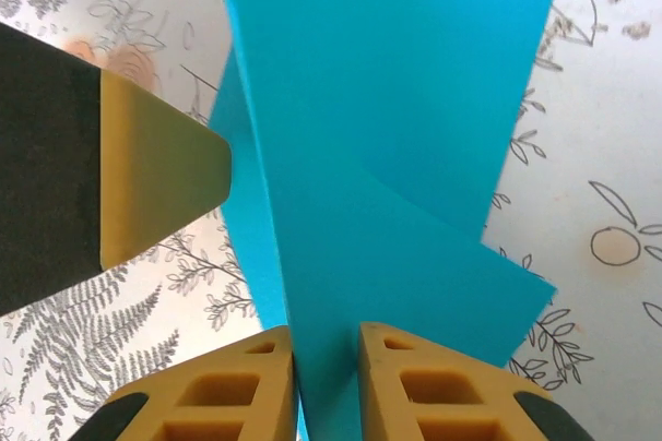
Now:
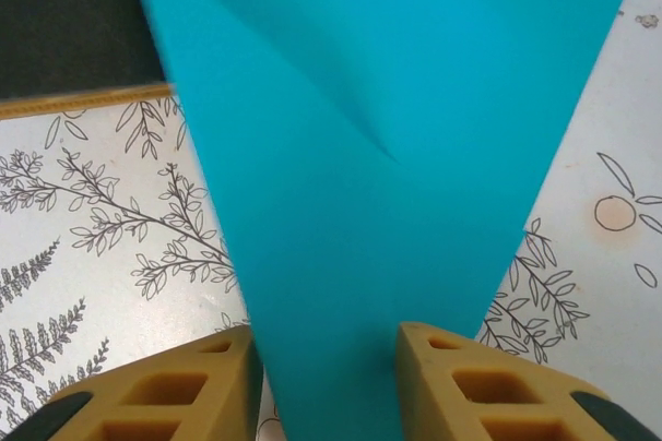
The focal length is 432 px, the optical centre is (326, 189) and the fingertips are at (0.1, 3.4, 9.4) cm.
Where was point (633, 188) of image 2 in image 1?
[634, 217]
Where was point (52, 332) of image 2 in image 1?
[160, 354]
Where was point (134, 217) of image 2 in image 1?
[205, 265]
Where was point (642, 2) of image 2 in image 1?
[630, 11]
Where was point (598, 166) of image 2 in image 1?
[591, 196]
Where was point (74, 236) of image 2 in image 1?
[169, 281]
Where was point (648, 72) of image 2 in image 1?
[642, 87]
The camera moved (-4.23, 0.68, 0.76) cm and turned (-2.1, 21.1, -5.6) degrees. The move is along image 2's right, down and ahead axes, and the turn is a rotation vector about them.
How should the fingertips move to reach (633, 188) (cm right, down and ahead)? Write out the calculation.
Match in image 1: (634, 217)
Lens distortion: small
With the camera's turn undone = (634, 217) rotated by (2.1, -21.1, 5.6) degrees = (434, 216)
Disparity in x = 434 - 633 = -199 px
Pixels from centre = 434 - 326 = 108 px
Depth = (focal length * move right - pixels from centre * move ahead) / disparity = (432 * (-4.23) - 108 * 0.76) / (-199) = (-1827.36 - 82.08) / (-199) = -1909.44 / (-199) = 9.6 cm
Right of the camera = (x - centre x) * depth / focal length = (633 - 326) * 9.6 / 432 = 6.8 cm
Down from the camera = (y - centre y) * depth / focal length = (188 - 189) * 9.6 / 432 = 0.0 cm
From the fingertips = (right, down, depth) - fingertips = (6.8, 0.0, 9.6) - (0.1, 3.4, 9.4) = (6.7, -3.4, 0.2) cm
Between the fingers? no
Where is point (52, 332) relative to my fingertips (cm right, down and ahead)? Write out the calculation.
Match in image 1: (160, 354)
Lens distortion: small
With the camera's turn undone = (160, 354) rotated by (2.1, -21.1, 5.6) degrees = (-81, 347)
Disparity in x = -81 - 52 = -133 px
Pixels from centre = -81 - 326 = -407 px
Depth = (focal length * move right - pixels from centre * move ahead) / disparity = (432 * (-4.23) - (-407) * 0.76) / (-133) = (-1827.36 - (-309.32)) / (-133) = -1518.04 / (-133) = 11.4 cm
Right of the camera = (x - centre x) * depth / focal length = (52 - 326) * 11.4 / 432 = -7.2 cm
Down from the camera = (y - centre y) * depth / focal length = (332 - 189) * 11.4 / 432 = 3.8 cm
From the fingertips = (right, down, depth) - fingertips = (-7.2, 3.8, 11.4) - (0.1, 3.4, 9.4) = (-7.3, 0.4, 2.0) cm
Between the fingers? no
